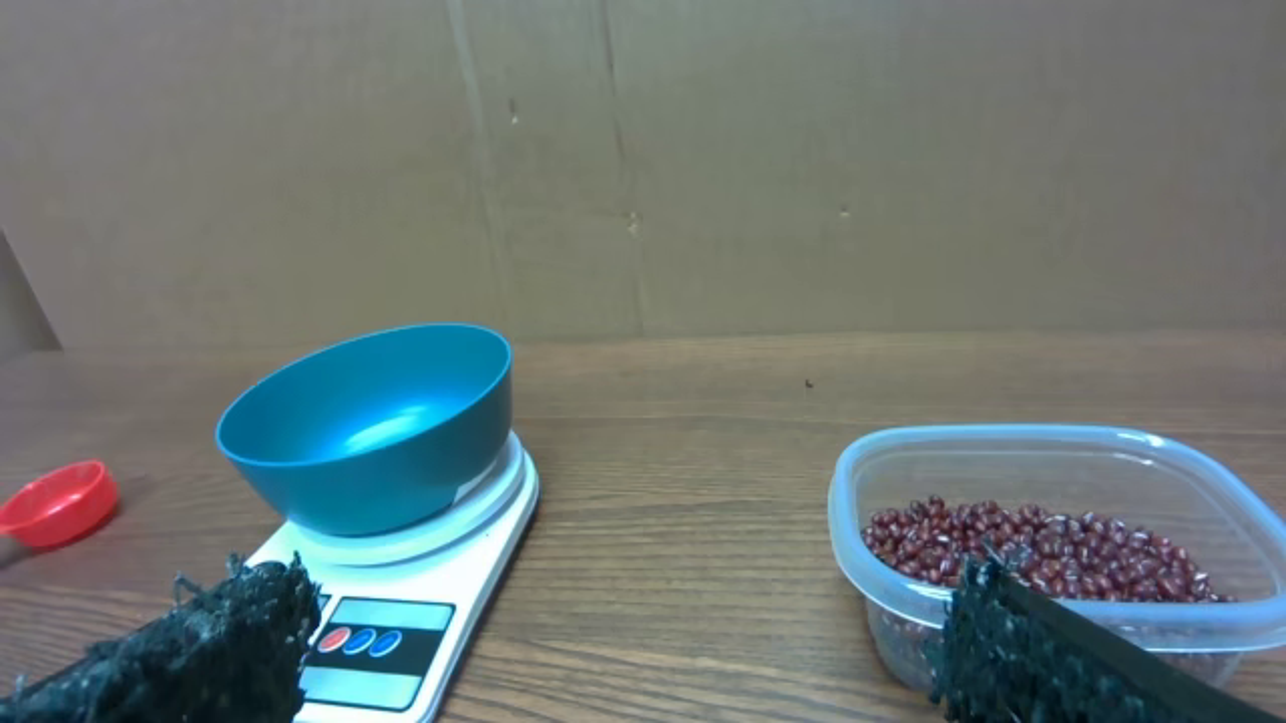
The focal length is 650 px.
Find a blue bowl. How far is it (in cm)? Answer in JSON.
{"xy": [412, 404], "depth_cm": 45.8}
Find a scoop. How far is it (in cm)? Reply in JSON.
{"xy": [55, 511], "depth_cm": 44.2}
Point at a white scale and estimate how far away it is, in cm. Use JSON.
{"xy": [408, 581], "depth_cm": 34.1}
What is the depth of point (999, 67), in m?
0.489
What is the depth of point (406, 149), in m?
0.633
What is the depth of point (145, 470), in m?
0.536
